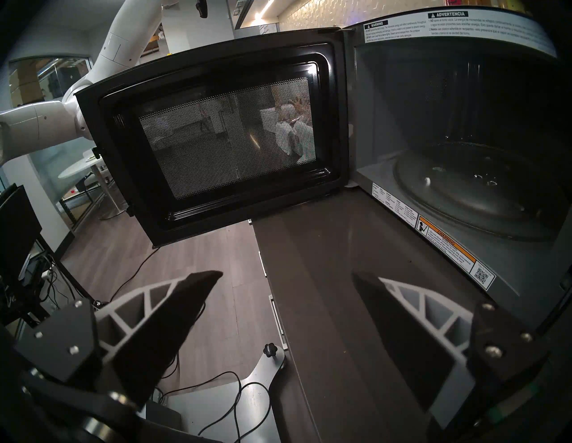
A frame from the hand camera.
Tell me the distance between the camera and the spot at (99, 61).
Seen from the camera, the spot at (99, 61) lies at a depth of 32.7 cm.
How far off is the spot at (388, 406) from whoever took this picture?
Seen from the camera, the spot at (388, 406) lies at a depth of 16.4 cm.
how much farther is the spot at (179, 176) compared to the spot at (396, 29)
The distance from the camera to the spot at (179, 176) exceeds that to the spot at (396, 29) by 14.0 cm.
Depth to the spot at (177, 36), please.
The camera's distance to the spot at (177, 36) comes out to 348.1 cm.
